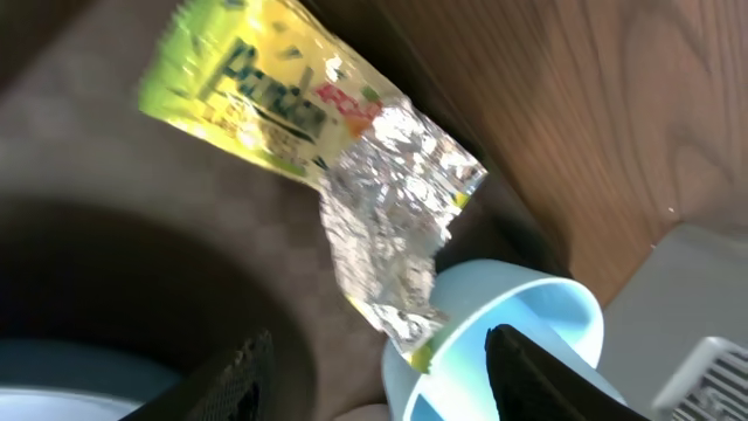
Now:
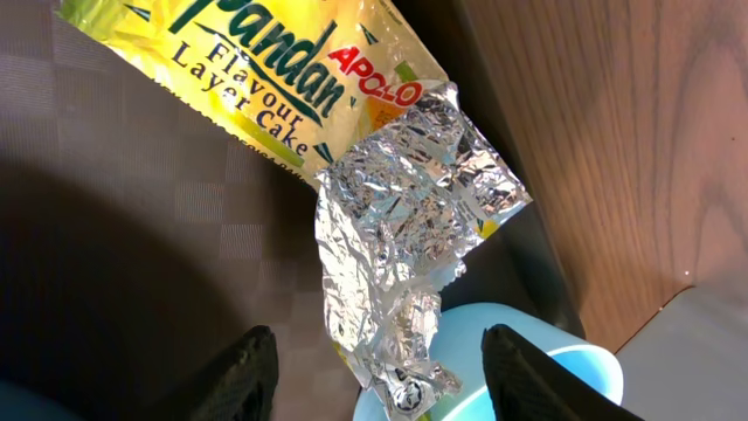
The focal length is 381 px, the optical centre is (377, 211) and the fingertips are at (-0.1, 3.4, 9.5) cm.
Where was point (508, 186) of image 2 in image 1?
[469, 163]
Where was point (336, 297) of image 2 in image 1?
[345, 266]
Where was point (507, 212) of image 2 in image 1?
[473, 184]
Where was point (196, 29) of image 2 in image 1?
[216, 95]
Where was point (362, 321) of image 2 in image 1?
[368, 281]
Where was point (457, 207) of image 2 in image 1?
[433, 186]
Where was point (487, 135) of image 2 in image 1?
[446, 125]
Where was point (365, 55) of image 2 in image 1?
[337, 87]
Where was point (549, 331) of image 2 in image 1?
[525, 275]
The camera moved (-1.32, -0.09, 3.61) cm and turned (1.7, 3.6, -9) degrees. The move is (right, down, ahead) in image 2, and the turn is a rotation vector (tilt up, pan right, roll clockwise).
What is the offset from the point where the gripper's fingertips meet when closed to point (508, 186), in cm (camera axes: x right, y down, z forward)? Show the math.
In image 1: (469, 163)
Lens distortion: small
Corrected for the turn = (469, 163) rotated by (-1.7, -3.6, 9) degrees = (449, 188)
Shift in x = 449 - 508 = -59 px
Pixels from centre = 449 - 377 = 72 px
Depth = (focal length * move right - pixels from centre * move ahead) / shift = (381 * (-1.32) - 72 * 3.61) / (-59) = (-502.92 - 259.92) / (-59) = -762.84 / (-59) = 12.9 cm
Right of the camera = (x - centre x) * depth / focal length = (508 - 377) * 12.9 / 381 = 4.4 cm
Down from the camera = (y - centre y) * depth / focal length = (186 - 211) * 12.9 / 381 = -0.8 cm
From the fingertips = (right, down, depth) - fingertips = (4.4, -0.8, 12.9) - (-0.1, 3.4, 9.5) = (4.5, -4.2, 3.4) cm
Between the fingers? no
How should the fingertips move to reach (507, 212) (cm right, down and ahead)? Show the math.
In image 1: (473, 184)
Lens distortion: small
Corrected for the turn = (473, 184) rotated by (-1.7, -3.6, 9) degrees = (450, 209)
Shift in x = 450 - 507 = -57 px
Pixels from centre = 450 - 377 = 73 px
Depth = (focal length * move right - pixels from centre * move ahead) / shift = (381 * (-1.32) - 73 * 3.61) / (-57) = (-502.92 - 263.53) / (-57) = -766.45 / (-57) = 13.4 cm
Right of the camera = (x - centre x) * depth / focal length = (507 - 377) * 13.4 / 381 = 4.6 cm
Down from the camera = (y - centre y) * depth / focal length = (212 - 211) * 13.4 / 381 = 0.0 cm
From the fingertips = (right, down, depth) - fingertips = (4.6, 0.0, 13.4) - (-0.1, 3.4, 9.5) = (4.7, -3.4, 3.9) cm
Between the fingers? no
